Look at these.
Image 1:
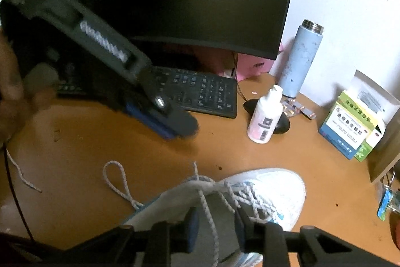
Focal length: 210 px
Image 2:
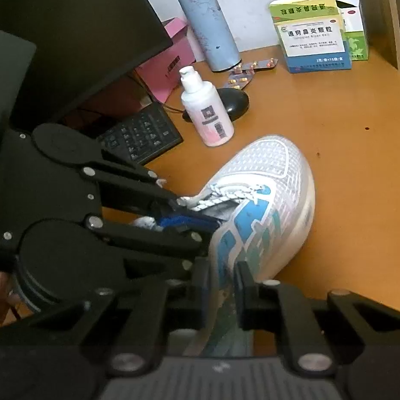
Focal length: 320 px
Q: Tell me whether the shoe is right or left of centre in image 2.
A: right
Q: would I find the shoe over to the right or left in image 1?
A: right
